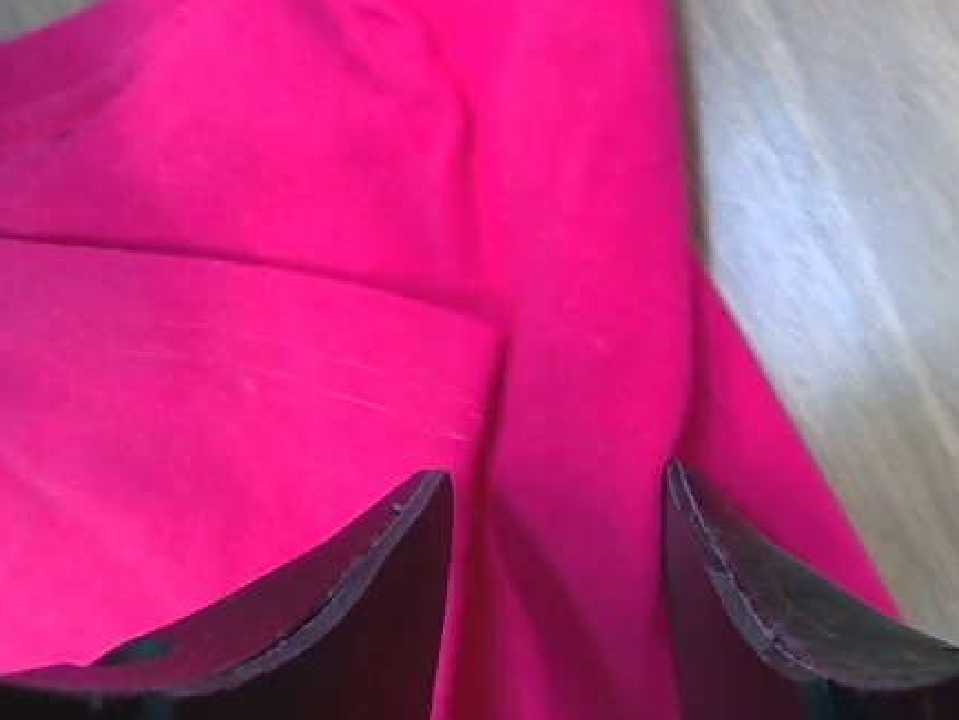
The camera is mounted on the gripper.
- Along the approach direction, how far is the cloth at (311, 222) past the fingertips? Answer in meters.
- ~0.060m.
- How far left/right must the TCP travel to sit in line with the cloth at (311, 222)? Answer in meters.
- 0.052m to the left.
